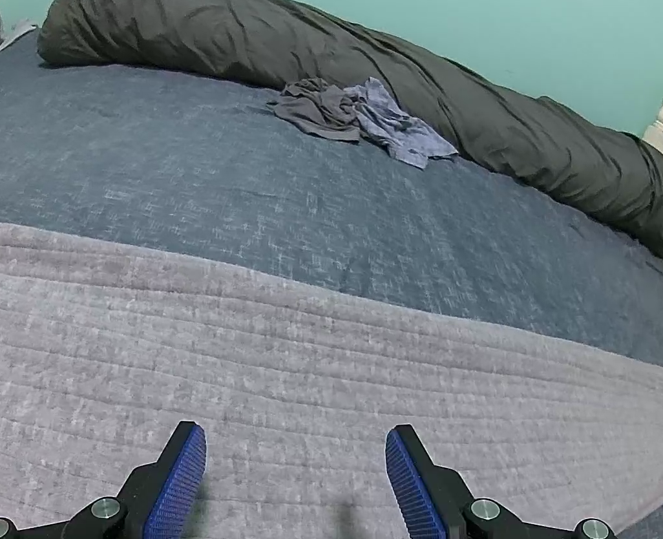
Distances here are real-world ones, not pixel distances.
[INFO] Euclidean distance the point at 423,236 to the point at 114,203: 32.2 cm
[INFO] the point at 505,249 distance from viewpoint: 51.5 cm
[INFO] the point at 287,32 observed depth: 67.0 cm
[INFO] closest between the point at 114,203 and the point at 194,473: The point at 194,473
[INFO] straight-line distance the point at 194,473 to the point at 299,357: 11.2 cm
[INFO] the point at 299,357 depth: 20.6 cm
